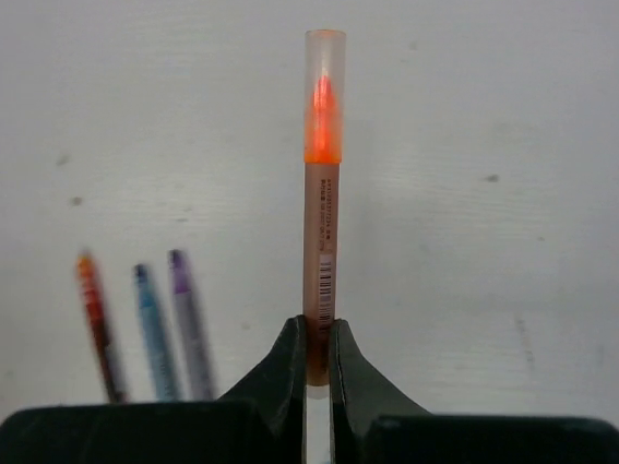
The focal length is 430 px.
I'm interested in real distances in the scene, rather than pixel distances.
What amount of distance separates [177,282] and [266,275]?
0.180 feet

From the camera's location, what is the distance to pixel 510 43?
0.728 ft

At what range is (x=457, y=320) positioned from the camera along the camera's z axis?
0.751 feet

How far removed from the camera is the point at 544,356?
221mm

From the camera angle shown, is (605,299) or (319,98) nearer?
(319,98)

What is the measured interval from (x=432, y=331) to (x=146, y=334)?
0.168 meters

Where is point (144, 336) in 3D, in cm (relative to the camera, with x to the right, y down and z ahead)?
(-10.0, 6.4, 26.0)

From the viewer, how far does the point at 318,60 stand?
12.9 centimetres

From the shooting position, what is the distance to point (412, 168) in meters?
0.232

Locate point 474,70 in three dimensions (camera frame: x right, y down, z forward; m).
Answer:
(0.087, -0.085, 0.226)

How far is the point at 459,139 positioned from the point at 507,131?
0.025 metres

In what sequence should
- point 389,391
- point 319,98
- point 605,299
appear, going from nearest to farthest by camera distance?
point 389,391 → point 319,98 → point 605,299

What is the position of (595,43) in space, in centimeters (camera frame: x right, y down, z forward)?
(14.5, -9.6, 21.4)

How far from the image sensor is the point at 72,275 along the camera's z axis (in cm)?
27.1

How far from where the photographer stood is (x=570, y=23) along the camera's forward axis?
216 mm

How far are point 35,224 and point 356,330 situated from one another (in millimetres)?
212

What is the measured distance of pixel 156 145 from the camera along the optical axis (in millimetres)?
259

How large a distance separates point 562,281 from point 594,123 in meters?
0.082

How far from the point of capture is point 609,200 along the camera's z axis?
0.214m

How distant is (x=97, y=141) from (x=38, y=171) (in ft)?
0.149

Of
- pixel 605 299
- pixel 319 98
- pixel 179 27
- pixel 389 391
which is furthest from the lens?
pixel 179 27

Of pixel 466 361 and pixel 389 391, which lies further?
pixel 466 361
